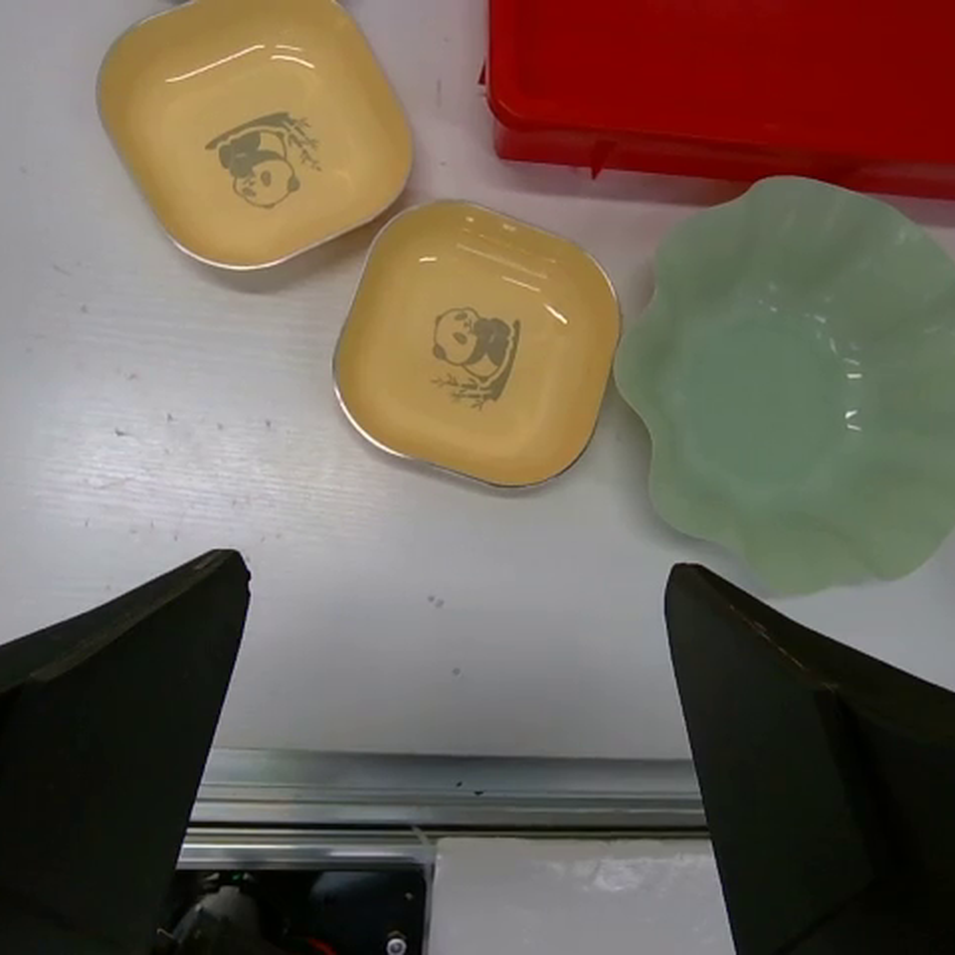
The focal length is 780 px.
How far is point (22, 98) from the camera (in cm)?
41.1
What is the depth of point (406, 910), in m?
0.411
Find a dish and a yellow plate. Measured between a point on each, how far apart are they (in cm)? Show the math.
Dish: at (808, 363), depth ≈ 48.2 cm
Yellow plate: at (255, 120), depth ≈ 43.0 cm
Difference in the image plane ≈ 35.1 cm
Depth difference = 48.2 - 43.0 = 5.2 cm
Straight-line distance = √(difference in the image plane² + depth difference²) = √(35.1² + 5.2²) = 35.5 cm
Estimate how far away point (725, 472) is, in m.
0.466
